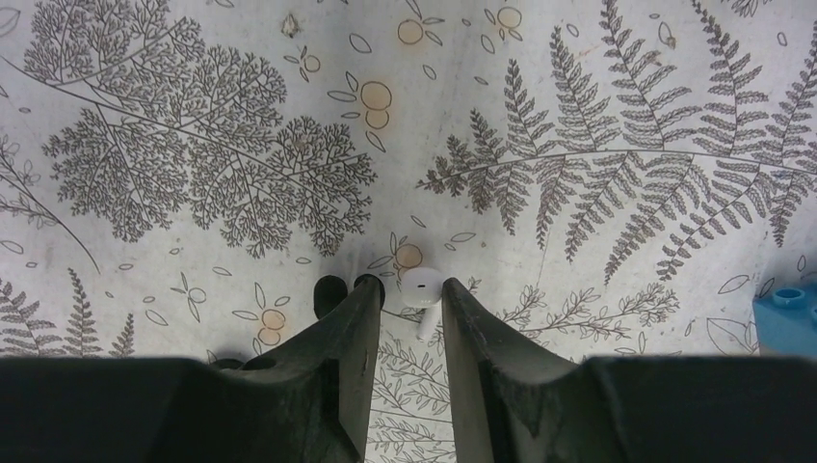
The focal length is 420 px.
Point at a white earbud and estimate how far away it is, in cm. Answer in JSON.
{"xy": [421, 284], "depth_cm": 16.4}
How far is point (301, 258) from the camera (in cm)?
16.2
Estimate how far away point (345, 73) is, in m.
0.145
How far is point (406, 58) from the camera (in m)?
0.144
